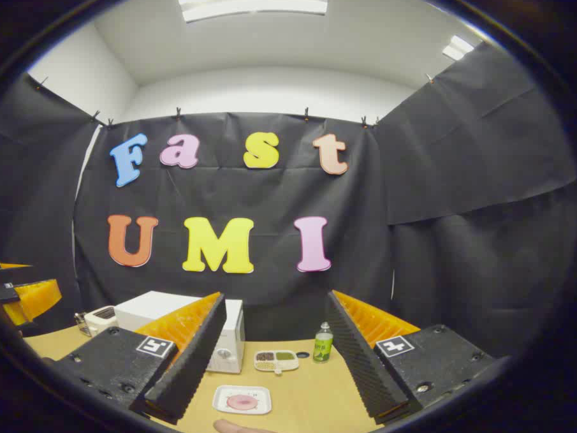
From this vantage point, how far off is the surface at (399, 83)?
190.0 cm
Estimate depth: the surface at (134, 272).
80.3 cm
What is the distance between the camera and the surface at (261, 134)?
107.0 cm
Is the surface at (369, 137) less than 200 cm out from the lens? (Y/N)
Y
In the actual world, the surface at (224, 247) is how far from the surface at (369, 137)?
113.7 cm
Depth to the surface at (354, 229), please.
99.6 cm
